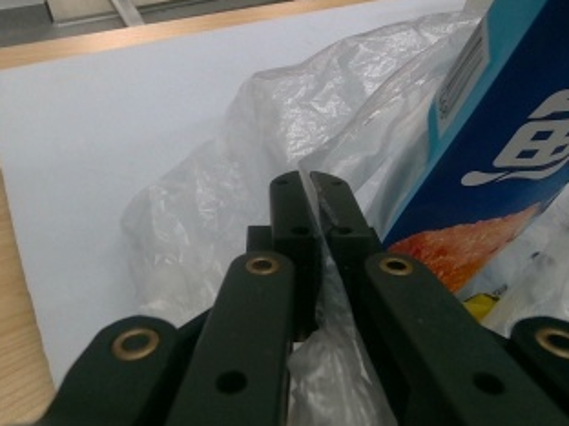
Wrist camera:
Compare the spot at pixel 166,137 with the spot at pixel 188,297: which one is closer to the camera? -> spot at pixel 188,297
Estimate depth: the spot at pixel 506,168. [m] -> 0.127
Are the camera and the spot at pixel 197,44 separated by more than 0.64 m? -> nope
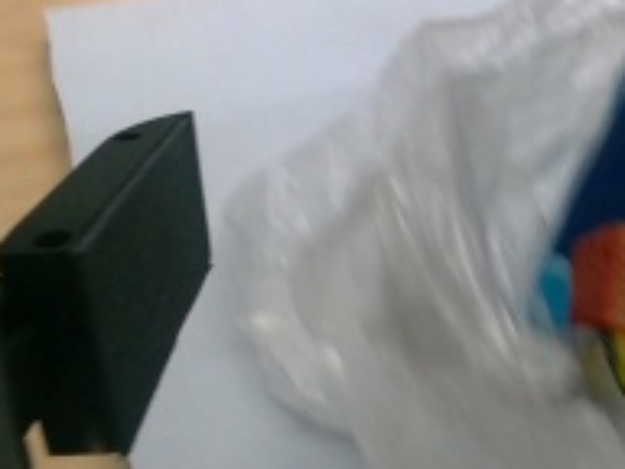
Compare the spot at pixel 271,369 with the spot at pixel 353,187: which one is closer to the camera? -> spot at pixel 271,369
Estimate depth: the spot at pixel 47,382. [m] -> 0.083
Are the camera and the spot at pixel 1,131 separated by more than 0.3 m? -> yep
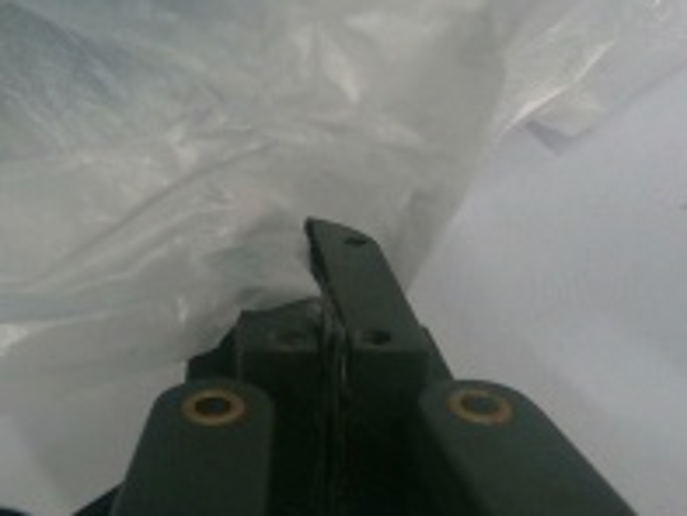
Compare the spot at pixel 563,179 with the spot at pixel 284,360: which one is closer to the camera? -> spot at pixel 284,360
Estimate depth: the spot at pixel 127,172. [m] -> 0.106
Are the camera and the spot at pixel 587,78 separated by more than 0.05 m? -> yep
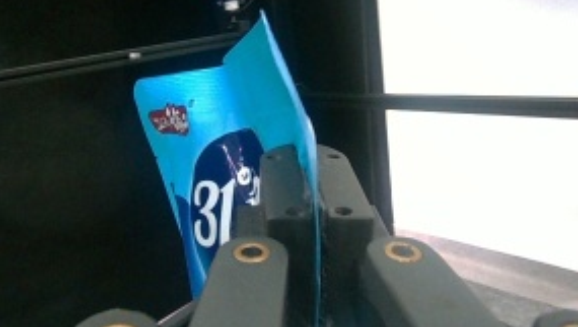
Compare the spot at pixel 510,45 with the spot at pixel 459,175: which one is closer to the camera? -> spot at pixel 510,45
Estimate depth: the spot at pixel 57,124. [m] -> 1.127
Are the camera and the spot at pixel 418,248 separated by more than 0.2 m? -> nope
